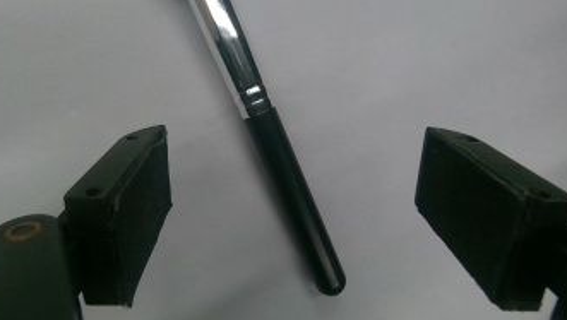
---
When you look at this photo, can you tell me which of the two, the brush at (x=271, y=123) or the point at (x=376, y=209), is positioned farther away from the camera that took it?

The point at (x=376, y=209).

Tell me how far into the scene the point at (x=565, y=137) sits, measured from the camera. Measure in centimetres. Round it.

19 centimetres.

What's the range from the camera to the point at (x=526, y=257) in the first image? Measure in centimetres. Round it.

7 centimetres.

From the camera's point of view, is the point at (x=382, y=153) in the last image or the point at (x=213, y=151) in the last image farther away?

The point at (x=382, y=153) in the last image.

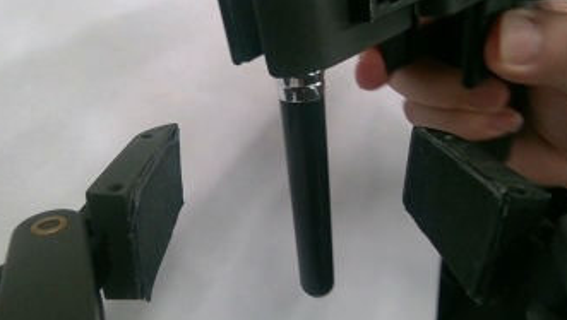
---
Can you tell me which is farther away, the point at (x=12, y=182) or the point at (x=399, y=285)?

The point at (x=399, y=285).

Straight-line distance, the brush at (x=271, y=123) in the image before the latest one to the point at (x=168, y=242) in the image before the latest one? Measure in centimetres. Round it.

6 centimetres.

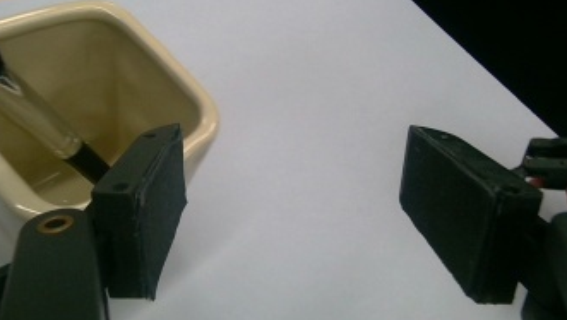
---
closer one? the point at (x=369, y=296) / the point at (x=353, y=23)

The point at (x=369, y=296).

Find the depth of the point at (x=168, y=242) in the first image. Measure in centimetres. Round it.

13 centimetres.

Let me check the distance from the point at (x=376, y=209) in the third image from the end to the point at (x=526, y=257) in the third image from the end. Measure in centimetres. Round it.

9 centimetres.

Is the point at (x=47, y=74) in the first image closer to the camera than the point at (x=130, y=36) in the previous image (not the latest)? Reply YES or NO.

YES.

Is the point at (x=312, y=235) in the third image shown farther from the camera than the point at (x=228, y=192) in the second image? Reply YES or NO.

YES.

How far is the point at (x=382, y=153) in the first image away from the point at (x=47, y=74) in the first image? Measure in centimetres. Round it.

13 centimetres.

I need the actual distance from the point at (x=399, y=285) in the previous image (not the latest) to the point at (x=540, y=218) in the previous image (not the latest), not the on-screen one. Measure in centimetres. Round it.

17 centimetres.

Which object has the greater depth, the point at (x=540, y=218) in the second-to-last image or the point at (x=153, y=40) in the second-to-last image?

The point at (x=153, y=40) in the second-to-last image.

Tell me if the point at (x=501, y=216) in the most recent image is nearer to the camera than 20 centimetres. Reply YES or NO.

YES.

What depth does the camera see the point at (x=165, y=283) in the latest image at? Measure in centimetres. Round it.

21 centimetres.

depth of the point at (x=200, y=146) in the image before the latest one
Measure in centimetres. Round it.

19 centimetres.

